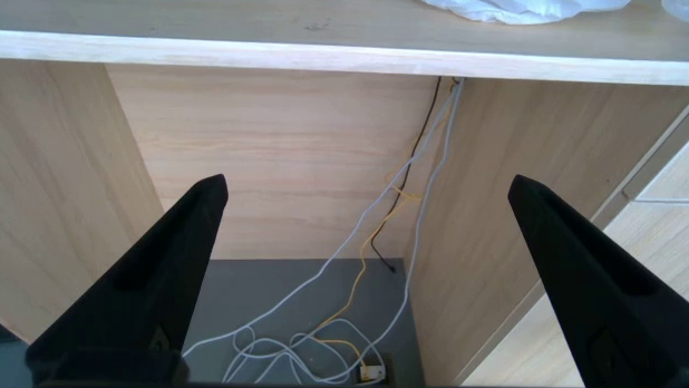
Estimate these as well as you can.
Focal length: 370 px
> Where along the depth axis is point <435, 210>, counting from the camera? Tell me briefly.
Point <435, 210> is at a depth of 1.088 m.
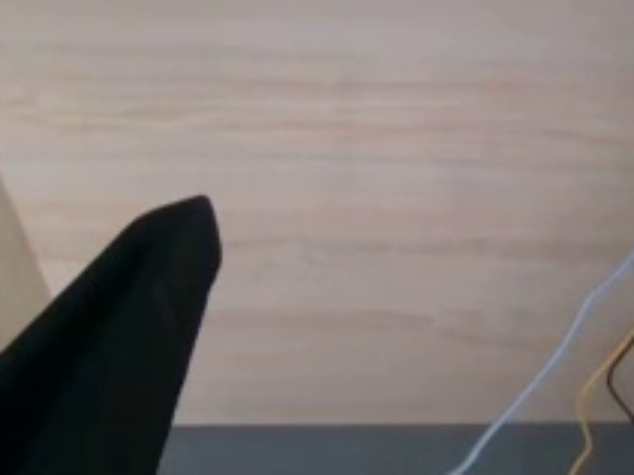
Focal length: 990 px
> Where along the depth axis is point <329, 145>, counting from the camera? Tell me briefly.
Point <329, 145> is at a depth of 1.083 m.
